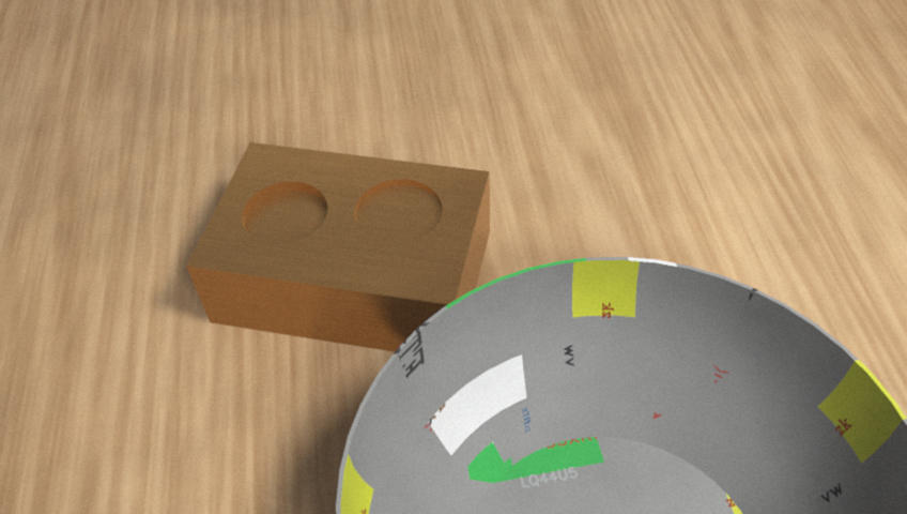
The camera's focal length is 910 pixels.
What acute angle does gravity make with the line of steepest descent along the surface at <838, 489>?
27 degrees.
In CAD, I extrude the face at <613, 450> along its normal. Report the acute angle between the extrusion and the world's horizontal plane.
90 degrees.
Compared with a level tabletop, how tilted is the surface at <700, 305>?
79 degrees.
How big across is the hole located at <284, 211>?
1.3 inches.
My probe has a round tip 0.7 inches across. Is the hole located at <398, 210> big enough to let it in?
Yes.
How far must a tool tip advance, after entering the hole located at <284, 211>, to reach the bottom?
0.2 inches.
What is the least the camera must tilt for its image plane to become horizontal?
40 degrees.
